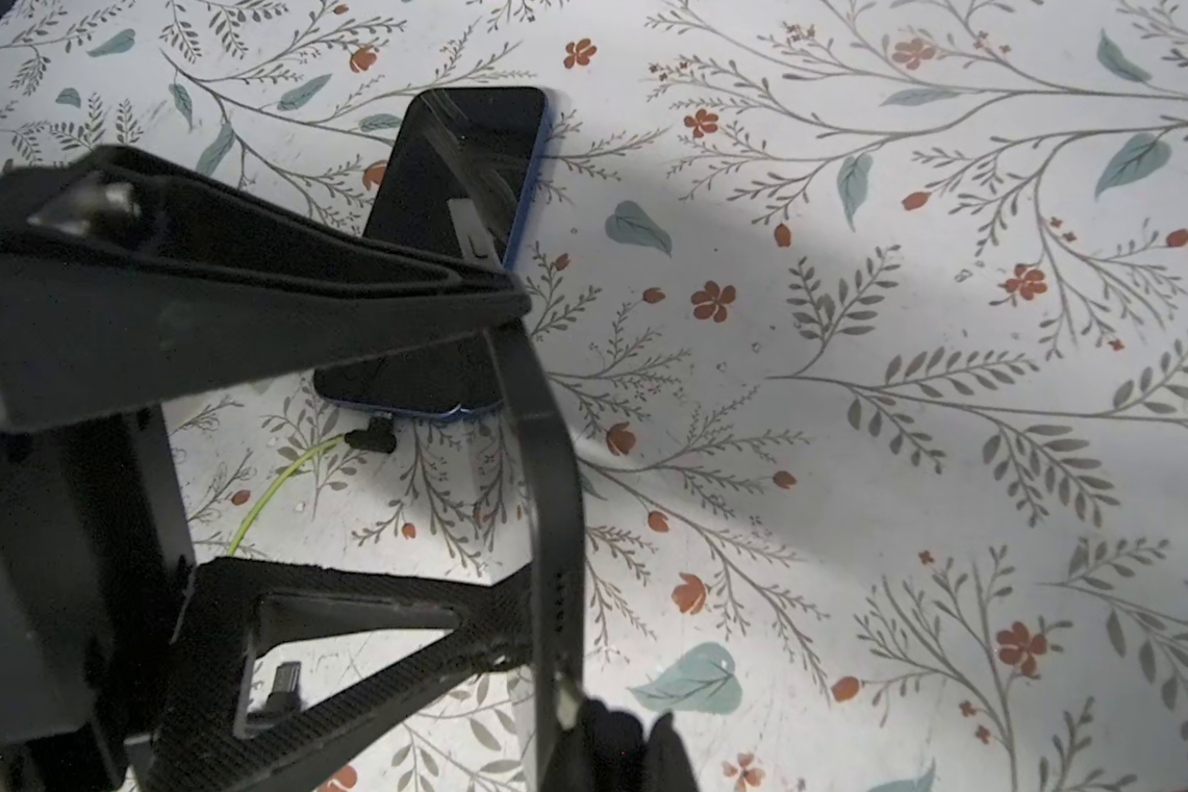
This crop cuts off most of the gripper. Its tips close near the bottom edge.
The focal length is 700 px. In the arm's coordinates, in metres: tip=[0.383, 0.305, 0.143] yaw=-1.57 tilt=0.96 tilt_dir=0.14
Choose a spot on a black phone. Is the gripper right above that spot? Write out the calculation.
Black phone: at (474, 119)
Going straight down, the gripper lands at: (631, 774)
Gap right in the image: about -0.092 m
Gap up in the image: about 0.236 m
Image right, in the arm's axes = (cos(yaw), sin(yaw)) = (cos(-1.57), sin(-1.57)) = (0.001, -1.000)
Image up, in the arm's axes = (-sin(yaw), cos(yaw)) = (1.000, 0.001)
Move = gap right * image right + gap up * image up = -0.092 * (0.001, -1.000) + 0.236 * (1.000, 0.001) = (0.236, 0.092) m
New position = tip + move = (0.383, 0.305) + (0.236, 0.092) = (0.619, 0.397) m
Length of the move = sqrt(0.236^2 + 0.092^2) = 0.253 m
Lined up (within 0.02 m)? 0.253 >= 0.02, so no
